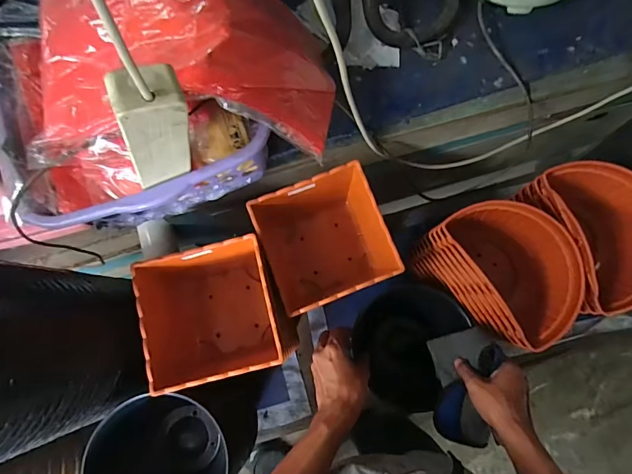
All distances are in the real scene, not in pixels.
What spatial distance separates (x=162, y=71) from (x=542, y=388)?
4.637ft

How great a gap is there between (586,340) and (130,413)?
134.8cm

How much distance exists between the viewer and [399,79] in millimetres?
631

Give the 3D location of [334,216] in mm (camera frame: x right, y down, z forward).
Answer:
(33, -38, 723)

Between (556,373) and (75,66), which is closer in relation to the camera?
(75,66)

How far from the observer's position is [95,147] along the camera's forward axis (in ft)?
1.57

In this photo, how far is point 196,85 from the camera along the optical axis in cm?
42.8

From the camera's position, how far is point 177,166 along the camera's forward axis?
0.44 m

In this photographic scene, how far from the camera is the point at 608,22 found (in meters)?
0.62

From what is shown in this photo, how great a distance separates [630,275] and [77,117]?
2.508ft

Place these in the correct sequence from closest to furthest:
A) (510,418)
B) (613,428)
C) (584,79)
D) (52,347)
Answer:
(52,347), (510,418), (584,79), (613,428)

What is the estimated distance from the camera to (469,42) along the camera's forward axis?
0.63 metres

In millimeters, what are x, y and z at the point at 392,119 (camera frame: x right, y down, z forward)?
(121, -185, 625)

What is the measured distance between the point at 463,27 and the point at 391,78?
143mm

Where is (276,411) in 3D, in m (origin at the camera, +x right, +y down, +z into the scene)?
(-0.086, 0.384, 0.880)

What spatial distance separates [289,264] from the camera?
2.348ft

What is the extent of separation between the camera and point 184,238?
0.77 meters

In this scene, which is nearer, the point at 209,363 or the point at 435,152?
the point at 209,363

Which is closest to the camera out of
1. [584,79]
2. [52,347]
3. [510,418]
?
[52,347]

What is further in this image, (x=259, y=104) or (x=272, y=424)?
(x=272, y=424)

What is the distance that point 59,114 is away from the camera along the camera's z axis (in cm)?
47.8

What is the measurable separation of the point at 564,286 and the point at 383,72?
16.34 inches

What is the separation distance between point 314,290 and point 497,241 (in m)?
0.32
